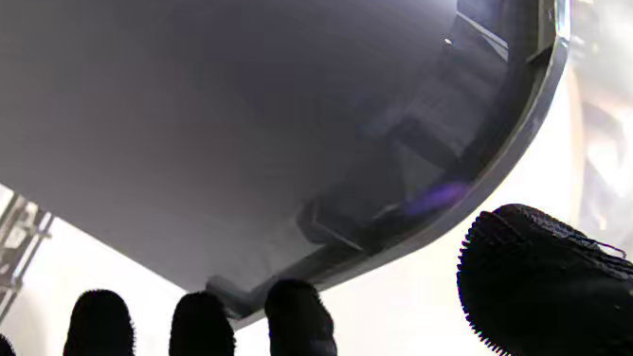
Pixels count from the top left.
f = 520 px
Along the viewing direction, how far away is point (376, 355)? Reply in plain English.

About 0.514 metres.

What is the distance between point (376, 355) and point (431, 333), measured point to point? Reply in plain English.

~0.073 metres

What distance is point (420, 312) from the camera at? Reply in plain English.

Around 0.556 metres.

When you look at this picture and think about how far things are from the camera, which would you say is nearer, point (404, 346) or point (65, 292)? Reply in plain English.

It looks like point (65, 292) is nearer.

depth from camera for point (33, 293)
Reply in plain English.

Depth: 0.412 metres.

Find the distance between point (65, 292) and point (420, 312). Reply in plain English.

Best guess: 0.355 metres.

